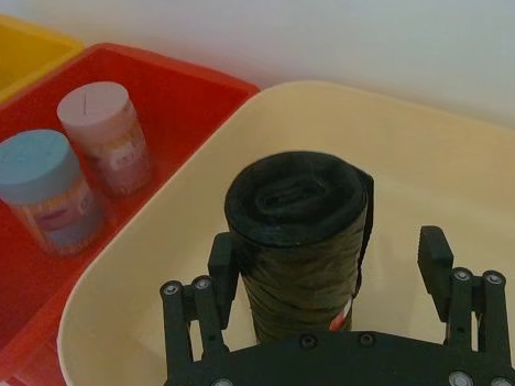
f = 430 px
true length of the pink-lidded jar at x=96, y=112	9 centimetres
the pink-lidded jar at x=96, y=112 breadth	4 centimetres
the yellow bin at x=6, y=52 compared to the pink-lidded jar at x=96, y=112, nearer	the pink-lidded jar
